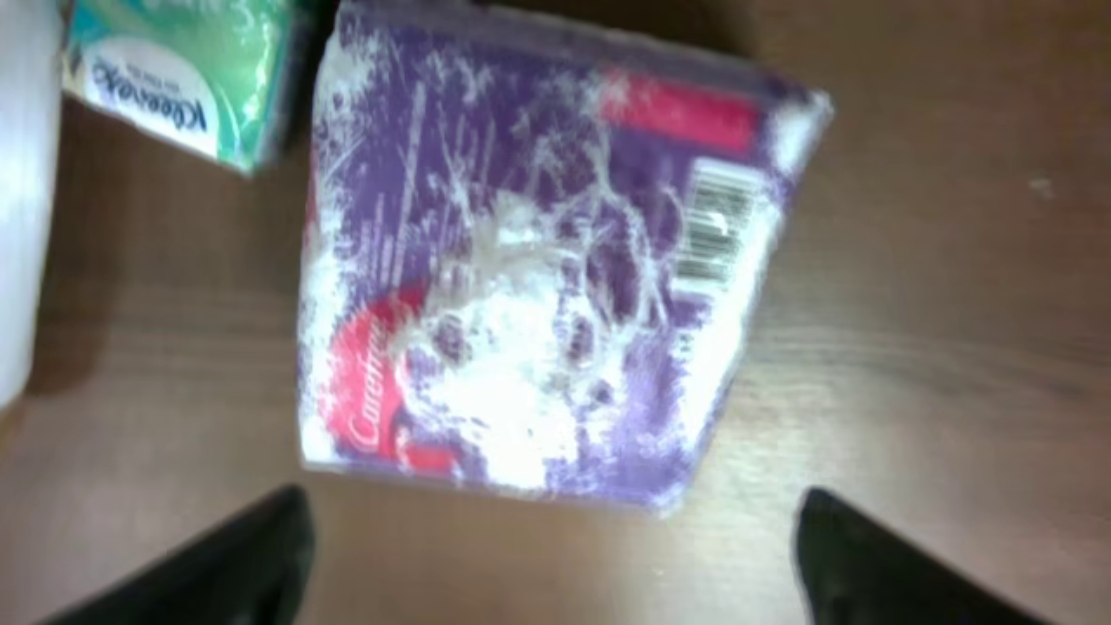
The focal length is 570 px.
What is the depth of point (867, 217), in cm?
19.5
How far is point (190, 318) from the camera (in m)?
0.211
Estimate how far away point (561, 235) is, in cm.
13.6
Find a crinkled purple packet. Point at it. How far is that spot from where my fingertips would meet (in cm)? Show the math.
Where the fingertips would meet: pixel (549, 517), depth ~ 9.5 cm
Crinkled purple packet: pixel (558, 158), depth ~ 13.0 cm
Forward = object depth - fingertip depth = 13.0 - 9.5 = 3.5 cm
Right of the fingertips ~ 0.2 cm
Down from the fingertips ~ -7.0 cm
Distance = sqrt(forward**2 + right**2 + down**2) = sqrt(3.5**2 + 0.2**2 + (-7.0)**2) = 7.8 cm
